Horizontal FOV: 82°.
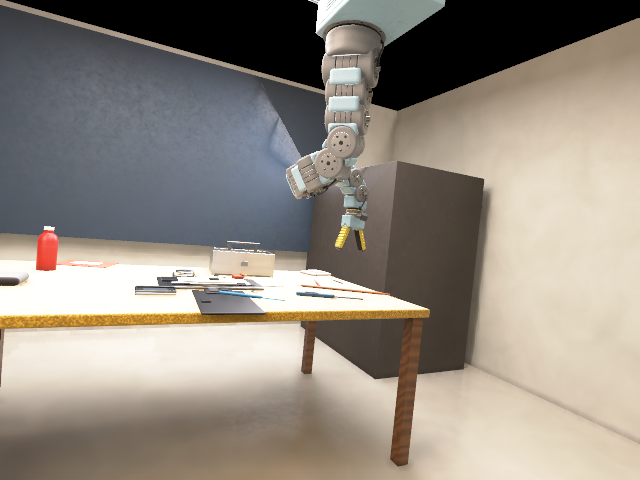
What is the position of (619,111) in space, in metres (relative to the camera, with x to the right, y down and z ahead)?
(1.903, -0.816, 2.353)

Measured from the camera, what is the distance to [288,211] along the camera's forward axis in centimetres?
376.2

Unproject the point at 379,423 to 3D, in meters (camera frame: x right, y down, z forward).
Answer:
(0.335, 1.034, 2.088)

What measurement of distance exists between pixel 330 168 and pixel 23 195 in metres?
2.878

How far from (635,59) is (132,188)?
12.145ft

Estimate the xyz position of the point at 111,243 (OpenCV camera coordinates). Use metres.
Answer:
(-1.815, 0.030, 3.224)

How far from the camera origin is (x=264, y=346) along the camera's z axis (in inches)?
126.12

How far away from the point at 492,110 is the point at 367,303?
2.441 meters

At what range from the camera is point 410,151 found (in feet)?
13.677

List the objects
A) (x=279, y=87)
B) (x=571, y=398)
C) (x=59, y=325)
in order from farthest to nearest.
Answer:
(x=279, y=87) → (x=571, y=398) → (x=59, y=325)

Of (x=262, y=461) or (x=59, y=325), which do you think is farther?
(x=262, y=461)

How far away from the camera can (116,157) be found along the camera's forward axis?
3.065 m

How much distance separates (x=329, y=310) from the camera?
147.8cm

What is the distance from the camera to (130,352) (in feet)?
9.114

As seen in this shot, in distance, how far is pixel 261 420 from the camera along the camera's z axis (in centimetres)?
200.0

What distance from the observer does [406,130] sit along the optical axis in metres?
4.260

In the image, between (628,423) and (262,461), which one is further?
(628,423)

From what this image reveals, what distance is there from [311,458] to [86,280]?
1287mm

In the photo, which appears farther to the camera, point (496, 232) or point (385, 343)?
point (496, 232)

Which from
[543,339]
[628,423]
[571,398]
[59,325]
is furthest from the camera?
[543,339]

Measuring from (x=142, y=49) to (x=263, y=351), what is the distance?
8.899 ft

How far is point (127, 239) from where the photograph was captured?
10.309 ft

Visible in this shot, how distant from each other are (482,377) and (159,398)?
7.813 feet
